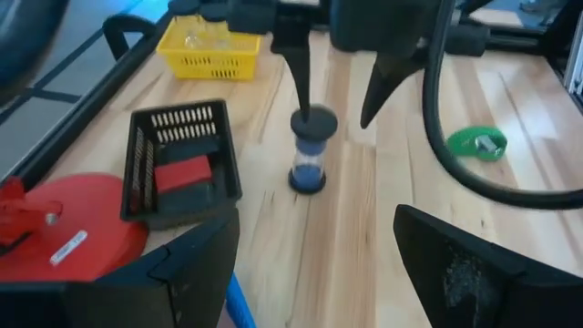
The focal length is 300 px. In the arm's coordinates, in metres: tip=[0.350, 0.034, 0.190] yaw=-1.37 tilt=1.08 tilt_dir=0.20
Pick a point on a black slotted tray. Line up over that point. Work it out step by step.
Black slotted tray: at (146, 173)
Spot straight below the gripper: below the image
Error right in the image ≈ -0.178 m
Error up in the image ≈ 0.156 m
Image right, in the arm's axes = (cos(yaw), sin(yaw)) = (cos(-1.37), sin(-1.37)) = (0.199, -0.980)
Image up, in the arm's axes = (-sin(yaw), cos(yaw)) = (0.980, 0.199)
Move = error right · image right + error up · image up = -0.178 · (0.199, -0.980) + 0.156 · (0.980, 0.199) = (0.117, 0.205) m
New position = tip + move = (0.350, 0.034) + (0.117, 0.205) = (0.467, 0.239) m
Length of the move = √(0.117² + 0.205²) = 0.236 m
Lined up already (within 0.02 m)? 0.236 ≥ 0.02, so no
